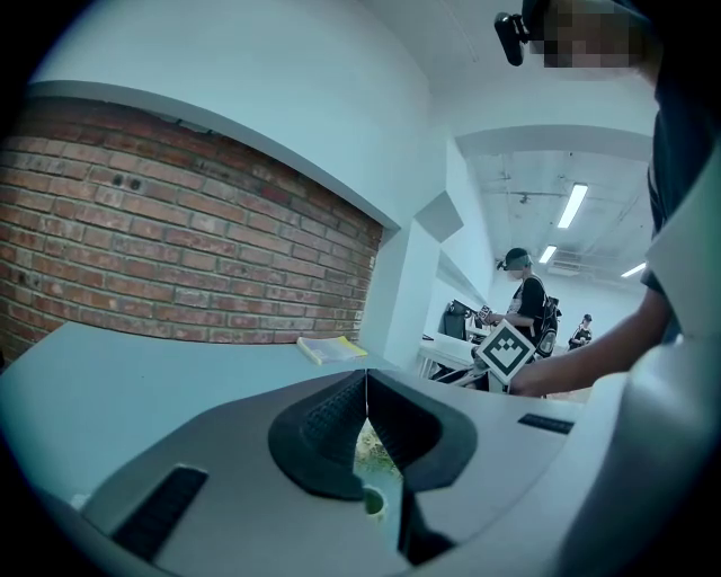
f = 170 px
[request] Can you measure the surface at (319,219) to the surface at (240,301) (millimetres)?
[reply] 447 millimeters.
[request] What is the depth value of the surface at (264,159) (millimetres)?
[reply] 475 millimeters.
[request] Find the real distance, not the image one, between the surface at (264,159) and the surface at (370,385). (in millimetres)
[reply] 735 millimeters.
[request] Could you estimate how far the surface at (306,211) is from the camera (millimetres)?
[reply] 638 millimeters.
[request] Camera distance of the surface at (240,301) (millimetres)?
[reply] 516 millimeters.
